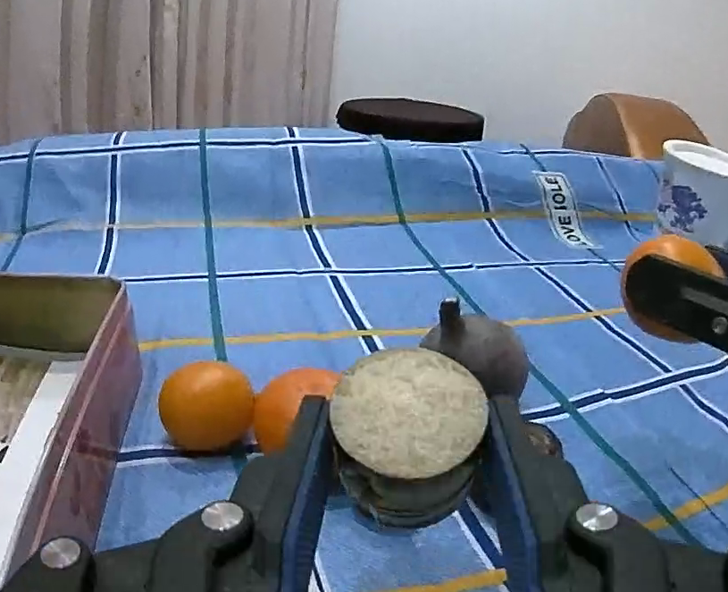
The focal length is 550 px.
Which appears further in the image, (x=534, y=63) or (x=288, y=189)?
(x=534, y=63)

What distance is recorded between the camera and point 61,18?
1013 millimetres

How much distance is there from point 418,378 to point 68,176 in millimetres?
399

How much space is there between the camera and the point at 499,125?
8.310ft

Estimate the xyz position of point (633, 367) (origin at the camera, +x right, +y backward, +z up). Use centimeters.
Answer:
(15.1, -28.1, -4.1)

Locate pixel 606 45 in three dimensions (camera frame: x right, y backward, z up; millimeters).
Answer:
(1128, -2200, 1172)

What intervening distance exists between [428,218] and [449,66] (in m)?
2.298

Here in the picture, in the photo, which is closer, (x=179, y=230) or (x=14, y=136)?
(x=179, y=230)

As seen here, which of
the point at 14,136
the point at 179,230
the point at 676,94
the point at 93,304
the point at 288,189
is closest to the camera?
the point at 93,304

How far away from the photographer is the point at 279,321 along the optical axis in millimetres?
305

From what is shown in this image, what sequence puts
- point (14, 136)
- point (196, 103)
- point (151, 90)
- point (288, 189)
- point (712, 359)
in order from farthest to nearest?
point (196, 103) > point (151, 90) > point (14, 136) > point (288, 189) > point (712, 359)

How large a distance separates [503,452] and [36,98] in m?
1.341

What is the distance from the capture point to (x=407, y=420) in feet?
0.360

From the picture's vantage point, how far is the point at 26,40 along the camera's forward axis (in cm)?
97.9

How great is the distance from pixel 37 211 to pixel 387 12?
7.990ft

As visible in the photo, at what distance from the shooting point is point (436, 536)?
181 millimetres

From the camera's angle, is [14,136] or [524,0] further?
[524,0]

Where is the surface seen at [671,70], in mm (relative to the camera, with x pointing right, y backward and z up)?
(1445, -2146, 1063)

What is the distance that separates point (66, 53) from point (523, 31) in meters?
2.017

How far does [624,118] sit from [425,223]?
121.8cm

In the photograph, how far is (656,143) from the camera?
4.238ft

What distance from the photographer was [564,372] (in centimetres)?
27.7

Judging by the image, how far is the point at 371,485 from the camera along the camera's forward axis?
109 millimetres
